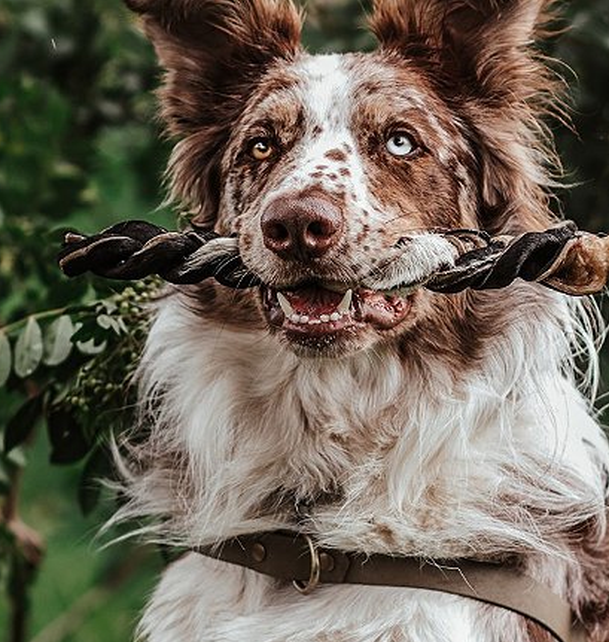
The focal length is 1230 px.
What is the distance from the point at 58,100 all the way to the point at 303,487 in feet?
5.65

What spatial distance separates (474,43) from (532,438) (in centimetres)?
76

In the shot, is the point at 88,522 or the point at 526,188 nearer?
the point at 526,188

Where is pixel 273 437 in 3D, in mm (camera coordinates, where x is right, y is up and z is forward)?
(-59, -218, 2306)

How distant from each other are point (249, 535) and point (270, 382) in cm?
29

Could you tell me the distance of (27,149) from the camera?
3387mm

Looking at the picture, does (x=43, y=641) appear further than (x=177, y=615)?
Yes

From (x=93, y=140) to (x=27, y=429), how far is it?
5.27 ft

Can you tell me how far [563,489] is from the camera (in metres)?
2.30

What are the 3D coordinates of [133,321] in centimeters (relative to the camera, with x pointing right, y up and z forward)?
(-36, 0, 256)

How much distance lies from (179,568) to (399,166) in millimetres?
898

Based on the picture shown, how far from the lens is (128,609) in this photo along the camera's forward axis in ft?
15.5

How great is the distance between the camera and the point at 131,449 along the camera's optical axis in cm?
256

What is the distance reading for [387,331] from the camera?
6.96 ft

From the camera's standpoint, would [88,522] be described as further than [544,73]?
Yes

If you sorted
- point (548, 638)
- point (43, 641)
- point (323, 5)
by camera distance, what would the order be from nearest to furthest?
1. point (548, 638)
2. point (323, 5)
3. point (43, 641)

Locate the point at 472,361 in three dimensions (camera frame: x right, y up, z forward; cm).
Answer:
(31, -8, 228)

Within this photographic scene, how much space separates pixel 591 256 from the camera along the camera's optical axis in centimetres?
195

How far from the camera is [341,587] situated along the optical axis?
216cm

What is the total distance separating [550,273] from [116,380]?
1.03m

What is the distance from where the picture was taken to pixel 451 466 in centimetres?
223

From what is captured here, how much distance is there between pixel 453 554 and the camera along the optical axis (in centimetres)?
214

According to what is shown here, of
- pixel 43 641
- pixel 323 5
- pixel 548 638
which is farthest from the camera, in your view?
pixel 43 641
